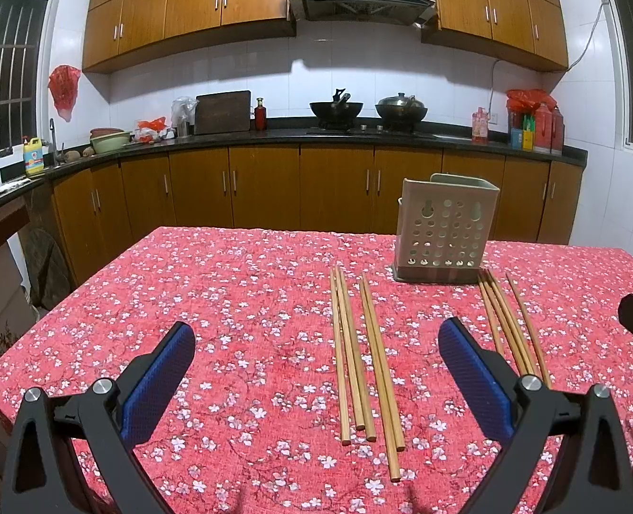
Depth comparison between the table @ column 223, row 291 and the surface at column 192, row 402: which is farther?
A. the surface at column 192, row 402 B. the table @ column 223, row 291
B.
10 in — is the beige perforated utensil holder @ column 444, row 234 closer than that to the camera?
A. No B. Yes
A.
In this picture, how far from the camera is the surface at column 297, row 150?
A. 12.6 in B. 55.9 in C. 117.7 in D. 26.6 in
B.
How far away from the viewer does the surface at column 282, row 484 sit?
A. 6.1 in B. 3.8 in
A.
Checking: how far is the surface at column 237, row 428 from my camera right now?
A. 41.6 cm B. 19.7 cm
B.
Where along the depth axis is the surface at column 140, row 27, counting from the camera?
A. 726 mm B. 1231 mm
B.
